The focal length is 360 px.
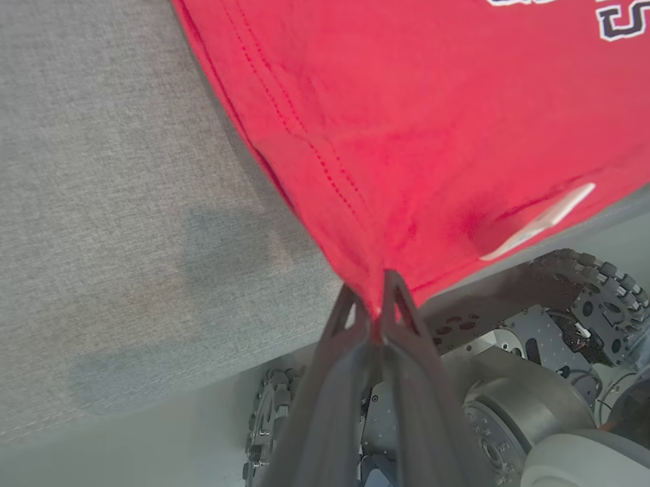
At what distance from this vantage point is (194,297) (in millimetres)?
179

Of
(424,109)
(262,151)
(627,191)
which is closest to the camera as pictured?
(262,151)

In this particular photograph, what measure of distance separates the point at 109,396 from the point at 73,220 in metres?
0.08

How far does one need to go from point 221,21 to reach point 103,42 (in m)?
0.05

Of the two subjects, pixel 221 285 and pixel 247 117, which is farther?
pixel 221 285

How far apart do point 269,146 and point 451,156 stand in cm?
9.0

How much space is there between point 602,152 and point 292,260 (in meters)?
0.20

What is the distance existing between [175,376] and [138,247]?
68mm

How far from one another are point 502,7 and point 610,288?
17.65 inches

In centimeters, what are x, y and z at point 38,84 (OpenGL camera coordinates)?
(-10.9, 6.1, -15.0)

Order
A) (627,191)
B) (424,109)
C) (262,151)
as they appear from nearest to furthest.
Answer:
(262,151), (424,109), (627,191)

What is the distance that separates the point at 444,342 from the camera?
456 mm

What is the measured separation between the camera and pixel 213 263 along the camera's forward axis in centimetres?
17.7

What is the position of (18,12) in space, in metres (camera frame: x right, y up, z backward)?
(-0.116, 0.088, -0.146)

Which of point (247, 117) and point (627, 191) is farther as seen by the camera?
point (627, 191)

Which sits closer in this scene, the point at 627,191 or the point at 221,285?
the point at 221,285

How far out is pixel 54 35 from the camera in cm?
14.9

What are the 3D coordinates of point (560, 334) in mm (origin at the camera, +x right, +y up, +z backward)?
(328, -131, -475)

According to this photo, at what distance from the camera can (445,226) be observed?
0.18 meters

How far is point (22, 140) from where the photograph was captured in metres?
0.15

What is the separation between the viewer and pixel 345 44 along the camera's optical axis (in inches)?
6.27

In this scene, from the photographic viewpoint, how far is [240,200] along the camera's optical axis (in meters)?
0.17

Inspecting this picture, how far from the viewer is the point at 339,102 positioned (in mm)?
160
